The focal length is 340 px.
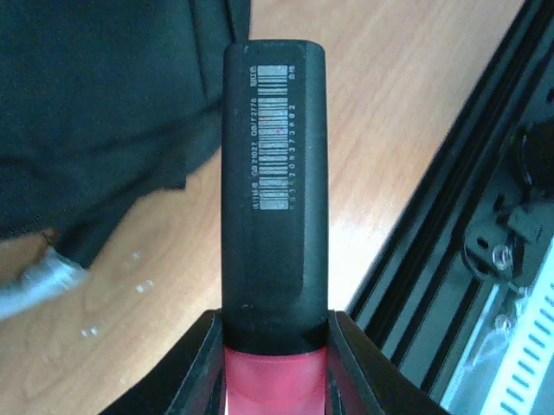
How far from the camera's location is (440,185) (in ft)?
0.834

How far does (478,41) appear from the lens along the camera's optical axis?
0.923ft

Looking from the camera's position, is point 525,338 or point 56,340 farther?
point 525,338

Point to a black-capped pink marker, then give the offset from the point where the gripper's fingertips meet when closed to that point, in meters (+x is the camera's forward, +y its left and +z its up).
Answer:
[274,172], offset (-0.013, 0.000, 0.043)

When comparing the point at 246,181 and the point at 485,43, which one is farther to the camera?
the point at 485,43

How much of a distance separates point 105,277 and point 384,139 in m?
0.209

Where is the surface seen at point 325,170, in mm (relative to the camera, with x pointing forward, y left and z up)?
(87, -13, 10)

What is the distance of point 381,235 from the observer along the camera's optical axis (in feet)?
0.781

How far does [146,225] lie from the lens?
20.5 centimetres

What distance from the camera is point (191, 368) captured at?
65 mm

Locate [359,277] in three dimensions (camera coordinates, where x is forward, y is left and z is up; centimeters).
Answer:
(23.0, -5.9, -4.7)

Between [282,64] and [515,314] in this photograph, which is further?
[515,314]

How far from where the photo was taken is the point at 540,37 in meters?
0.289

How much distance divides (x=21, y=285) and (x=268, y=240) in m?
0.176

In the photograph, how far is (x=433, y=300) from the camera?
0.238 m

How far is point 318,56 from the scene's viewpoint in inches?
3.36

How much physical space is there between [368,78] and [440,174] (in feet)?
0.298
